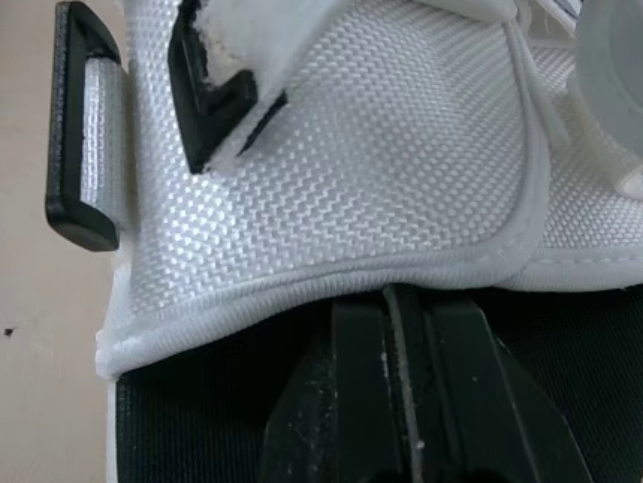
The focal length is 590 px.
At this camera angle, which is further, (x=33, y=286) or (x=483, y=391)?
(x=33, y=286)

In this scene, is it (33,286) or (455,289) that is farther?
(33,286)

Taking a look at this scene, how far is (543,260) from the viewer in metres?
0.095

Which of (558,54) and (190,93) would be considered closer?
(190,93)

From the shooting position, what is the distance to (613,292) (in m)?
0.105

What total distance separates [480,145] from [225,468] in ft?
0.196

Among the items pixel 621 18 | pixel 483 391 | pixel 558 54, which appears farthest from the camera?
pixel 558 54

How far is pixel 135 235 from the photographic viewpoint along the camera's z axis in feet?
0.261

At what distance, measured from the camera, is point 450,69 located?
92 millimetres

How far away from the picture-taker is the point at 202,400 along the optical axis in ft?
0.287

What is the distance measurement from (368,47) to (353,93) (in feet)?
0.033

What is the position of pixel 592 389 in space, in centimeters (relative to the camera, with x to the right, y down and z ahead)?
(4.6, 2.5, 9.8)

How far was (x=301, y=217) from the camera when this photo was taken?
0.239ft

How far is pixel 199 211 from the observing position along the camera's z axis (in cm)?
7.6

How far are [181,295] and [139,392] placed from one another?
21mm

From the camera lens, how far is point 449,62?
93 millimetres

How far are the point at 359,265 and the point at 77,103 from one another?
4.3 cm

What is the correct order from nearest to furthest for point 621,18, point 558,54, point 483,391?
point 483,391 < point 621,18 < point 558,54

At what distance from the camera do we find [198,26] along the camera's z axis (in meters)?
0.077

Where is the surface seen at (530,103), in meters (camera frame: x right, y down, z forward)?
(0.035, -0.023, 0.097)

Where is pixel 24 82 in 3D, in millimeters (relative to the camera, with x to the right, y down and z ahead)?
(-73, -39, 145)

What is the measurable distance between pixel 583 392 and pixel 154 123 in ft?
0.266

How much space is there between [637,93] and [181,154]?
2.60 inches
